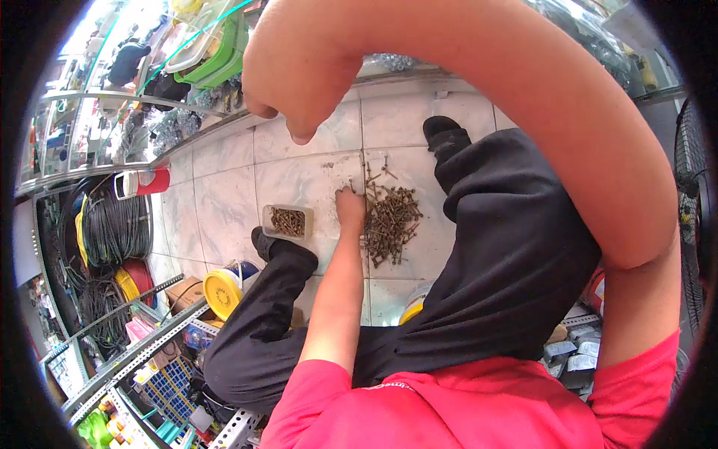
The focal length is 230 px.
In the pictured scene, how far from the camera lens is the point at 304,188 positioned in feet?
2.35

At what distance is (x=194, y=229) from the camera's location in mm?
881

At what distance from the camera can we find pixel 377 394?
21.4 centimetres

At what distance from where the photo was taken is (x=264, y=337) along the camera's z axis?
385mm

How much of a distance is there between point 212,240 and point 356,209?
0.74m

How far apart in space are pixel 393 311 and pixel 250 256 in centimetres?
57.2

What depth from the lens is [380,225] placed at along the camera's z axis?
0.67 metres

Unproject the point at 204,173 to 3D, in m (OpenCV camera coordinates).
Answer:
(-0.705, -0.239, 0.802)

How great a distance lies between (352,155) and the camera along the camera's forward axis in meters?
0.66

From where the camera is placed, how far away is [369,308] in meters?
0.75

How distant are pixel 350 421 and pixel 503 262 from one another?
218mm

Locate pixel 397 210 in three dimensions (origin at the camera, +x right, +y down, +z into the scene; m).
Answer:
(0.088, -0.051, 0.647)

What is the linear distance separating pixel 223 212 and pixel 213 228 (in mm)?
109

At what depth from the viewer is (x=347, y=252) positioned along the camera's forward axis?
18.89 inches

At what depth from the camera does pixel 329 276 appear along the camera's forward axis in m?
0.42

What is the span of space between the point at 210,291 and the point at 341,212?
23.14 inches

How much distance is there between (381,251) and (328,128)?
41.0 cm

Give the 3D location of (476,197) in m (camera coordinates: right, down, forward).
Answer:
(0.115, -0.032, 0.218)
